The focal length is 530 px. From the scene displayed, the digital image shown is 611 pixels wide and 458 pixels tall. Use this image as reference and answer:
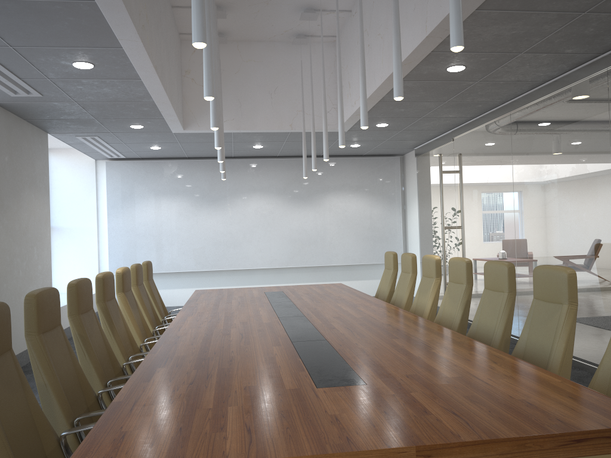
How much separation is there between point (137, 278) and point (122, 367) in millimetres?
2075

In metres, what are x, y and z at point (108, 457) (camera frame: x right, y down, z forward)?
(-0.72, 0.83, 1.93)

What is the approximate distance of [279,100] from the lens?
8.99 meters

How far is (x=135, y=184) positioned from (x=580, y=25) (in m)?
9.21

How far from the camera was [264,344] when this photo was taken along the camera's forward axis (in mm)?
3846

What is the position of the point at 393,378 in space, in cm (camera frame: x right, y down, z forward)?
(47, 81, 284)

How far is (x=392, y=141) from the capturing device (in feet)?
34.5

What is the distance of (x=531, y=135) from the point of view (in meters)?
7.09

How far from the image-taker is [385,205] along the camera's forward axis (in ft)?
40.3

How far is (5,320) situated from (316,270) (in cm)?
979

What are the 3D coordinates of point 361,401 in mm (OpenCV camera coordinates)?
(261, 807, 2473)

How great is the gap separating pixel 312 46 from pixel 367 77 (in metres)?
2.41

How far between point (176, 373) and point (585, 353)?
16.6ft

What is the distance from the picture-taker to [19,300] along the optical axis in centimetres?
732

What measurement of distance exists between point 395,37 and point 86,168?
953 centimetres

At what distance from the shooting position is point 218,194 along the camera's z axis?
1178 centimetres

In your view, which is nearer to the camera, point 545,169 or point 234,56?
point 545,169

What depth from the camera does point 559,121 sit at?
649 cm

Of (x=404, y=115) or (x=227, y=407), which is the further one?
(x=404, y=115)

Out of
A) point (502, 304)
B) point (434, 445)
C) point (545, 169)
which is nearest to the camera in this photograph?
point (434, 445)

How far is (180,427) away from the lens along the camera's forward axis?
2218mm

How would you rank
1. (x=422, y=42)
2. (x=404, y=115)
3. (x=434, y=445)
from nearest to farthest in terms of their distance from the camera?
(x=434, y=445)
(x=422, y=42)
(x=404, y=115)

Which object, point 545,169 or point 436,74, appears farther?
point 545,169
